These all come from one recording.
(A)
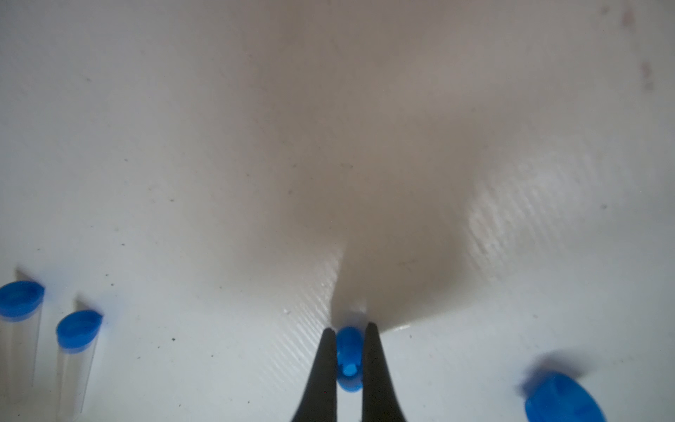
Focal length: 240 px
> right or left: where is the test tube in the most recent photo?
Left
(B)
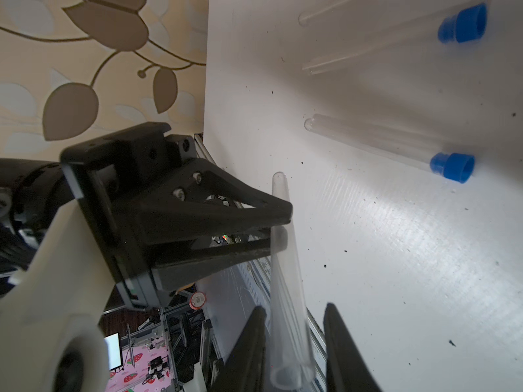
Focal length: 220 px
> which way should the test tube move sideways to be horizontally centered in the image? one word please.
Left
